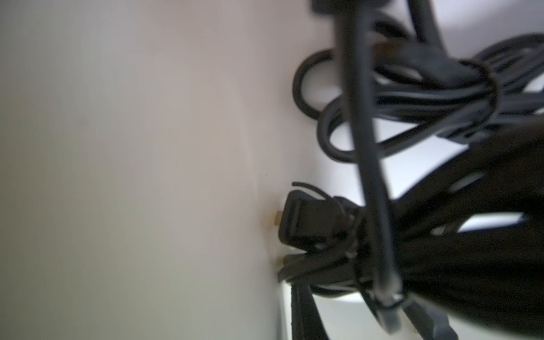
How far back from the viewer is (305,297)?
0.075 meters

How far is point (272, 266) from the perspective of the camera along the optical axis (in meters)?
0.121

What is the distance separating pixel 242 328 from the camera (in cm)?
10.9

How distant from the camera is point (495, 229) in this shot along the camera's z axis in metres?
0.043

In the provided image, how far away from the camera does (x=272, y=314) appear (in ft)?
0.343

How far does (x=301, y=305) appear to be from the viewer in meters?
0.071

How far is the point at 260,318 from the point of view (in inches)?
2.53

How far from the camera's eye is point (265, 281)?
0.118 m
